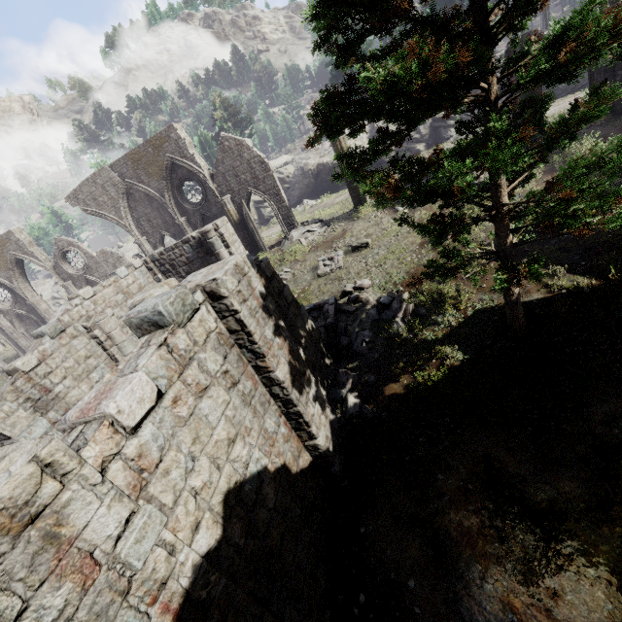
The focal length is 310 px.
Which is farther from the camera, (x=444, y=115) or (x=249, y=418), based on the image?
(x=444, y=115)

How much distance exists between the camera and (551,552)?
5129 millimetres

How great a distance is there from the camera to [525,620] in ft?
15.6

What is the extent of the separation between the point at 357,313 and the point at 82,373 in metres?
10.9

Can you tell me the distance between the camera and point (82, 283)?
2550 cm

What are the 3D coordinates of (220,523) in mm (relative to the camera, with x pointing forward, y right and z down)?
(4000, -1169, 2731)

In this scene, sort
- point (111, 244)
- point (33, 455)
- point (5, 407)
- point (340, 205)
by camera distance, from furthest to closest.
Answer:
1. point (111, 244)
2. point (340, 205)
3. point (5, 407)
4. point (33, 455)

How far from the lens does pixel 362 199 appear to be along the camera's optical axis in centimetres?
1908

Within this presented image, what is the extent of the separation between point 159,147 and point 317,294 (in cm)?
1500

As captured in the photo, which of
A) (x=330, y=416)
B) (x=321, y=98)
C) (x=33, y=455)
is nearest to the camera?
(x=33, y=455)

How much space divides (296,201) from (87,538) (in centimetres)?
3451

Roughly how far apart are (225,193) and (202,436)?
19.8 metres

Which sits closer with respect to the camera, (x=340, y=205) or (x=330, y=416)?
(x=330, y=416)

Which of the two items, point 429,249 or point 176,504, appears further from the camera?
point 429,249

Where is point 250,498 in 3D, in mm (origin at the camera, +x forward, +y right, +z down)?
(4680, -914, 2815)

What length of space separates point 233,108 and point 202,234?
3030 cm

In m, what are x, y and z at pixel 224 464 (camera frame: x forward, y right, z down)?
(4.38, -1.22, 2.16)

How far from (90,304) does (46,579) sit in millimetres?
13754

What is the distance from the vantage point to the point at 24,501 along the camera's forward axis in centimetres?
203

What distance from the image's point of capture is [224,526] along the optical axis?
4.05m

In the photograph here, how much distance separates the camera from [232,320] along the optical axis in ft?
17.3

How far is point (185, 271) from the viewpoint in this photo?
16812mm

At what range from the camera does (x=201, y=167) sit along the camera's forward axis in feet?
66.1
